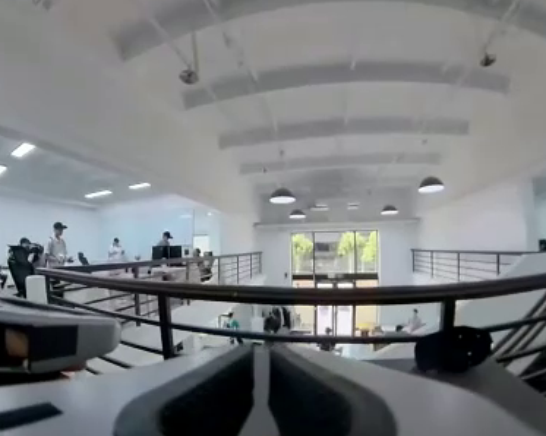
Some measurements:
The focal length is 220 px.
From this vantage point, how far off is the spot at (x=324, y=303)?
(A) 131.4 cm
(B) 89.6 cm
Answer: (B) 89.6 cm
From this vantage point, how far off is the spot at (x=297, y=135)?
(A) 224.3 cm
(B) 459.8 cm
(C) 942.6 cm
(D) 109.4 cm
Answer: (B) 459.8 cm
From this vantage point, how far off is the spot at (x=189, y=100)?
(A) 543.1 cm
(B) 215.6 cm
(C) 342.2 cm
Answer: (C) 342.2 cm
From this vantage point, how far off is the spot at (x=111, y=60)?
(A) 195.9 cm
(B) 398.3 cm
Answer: (A) 195.9 cm
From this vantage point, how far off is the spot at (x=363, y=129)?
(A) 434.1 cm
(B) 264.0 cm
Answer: (A) 434.1 cm
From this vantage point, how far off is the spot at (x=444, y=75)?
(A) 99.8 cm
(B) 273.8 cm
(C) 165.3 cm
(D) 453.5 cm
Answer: (B) 273.8 cm
